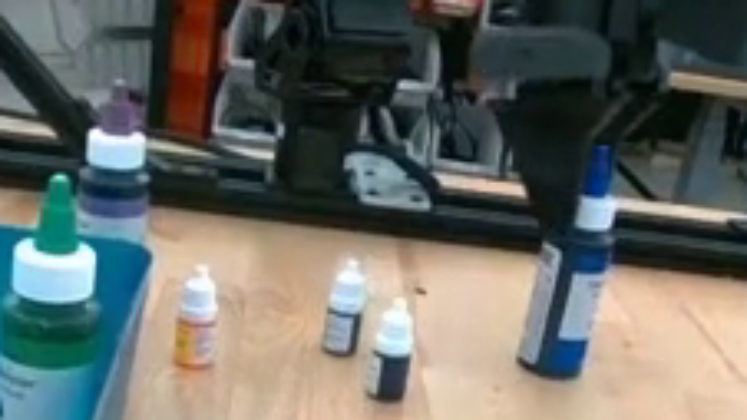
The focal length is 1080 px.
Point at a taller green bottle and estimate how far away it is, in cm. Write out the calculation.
Position in the image: (51, 312)
Edges: (0, 340), (93, 344)
Apparent size = √((93 − 0)² + (344 − 340)²) = 93 px
True size ≈ 2.9 cm
Depth = focal length × true size ÷ apparent size = 1080 × 2.9 ÷ 93 = 33.7 cm
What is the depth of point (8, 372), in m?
0.351
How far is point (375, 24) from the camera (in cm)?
67.7
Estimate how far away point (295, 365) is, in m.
0.525
